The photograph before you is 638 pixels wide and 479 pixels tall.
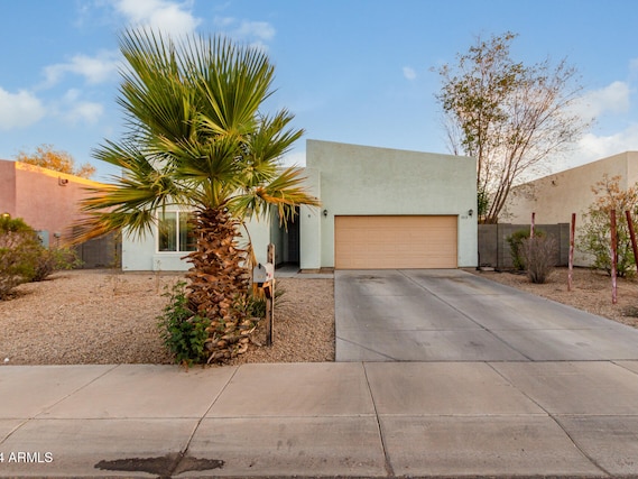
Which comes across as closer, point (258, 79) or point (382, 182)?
point (258, 79)

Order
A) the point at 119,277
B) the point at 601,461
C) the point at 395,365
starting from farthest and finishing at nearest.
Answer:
the point at 119,277 > the point at 395,365 > the point at 601,461

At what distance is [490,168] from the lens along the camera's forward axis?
19228mm

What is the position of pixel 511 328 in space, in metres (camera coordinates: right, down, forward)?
(3.32, 1.52, 6.51)

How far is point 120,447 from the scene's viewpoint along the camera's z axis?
3.22 meters

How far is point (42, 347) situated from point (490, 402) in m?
6.24

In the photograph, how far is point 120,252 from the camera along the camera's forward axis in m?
15.9

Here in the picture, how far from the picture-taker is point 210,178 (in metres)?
4.91

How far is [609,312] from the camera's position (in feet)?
24.7

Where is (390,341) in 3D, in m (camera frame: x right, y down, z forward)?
(1.11, 1.57, 5.89)

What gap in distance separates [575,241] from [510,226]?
2726 millimetres

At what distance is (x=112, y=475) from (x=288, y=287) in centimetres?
786

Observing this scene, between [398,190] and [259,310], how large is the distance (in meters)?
9.64

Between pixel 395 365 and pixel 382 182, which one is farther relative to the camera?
pixel 382 182

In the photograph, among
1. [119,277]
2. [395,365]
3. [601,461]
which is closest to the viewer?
[601,461]

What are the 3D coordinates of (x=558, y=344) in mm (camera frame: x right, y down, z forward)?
(3561, 1562, 5589)

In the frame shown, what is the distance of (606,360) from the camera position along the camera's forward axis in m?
4.94

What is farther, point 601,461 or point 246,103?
point 246,103

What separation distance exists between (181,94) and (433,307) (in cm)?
619

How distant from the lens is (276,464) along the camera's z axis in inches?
116

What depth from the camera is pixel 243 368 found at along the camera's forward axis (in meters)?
4.91

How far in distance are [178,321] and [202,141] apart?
234cm

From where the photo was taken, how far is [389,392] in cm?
411
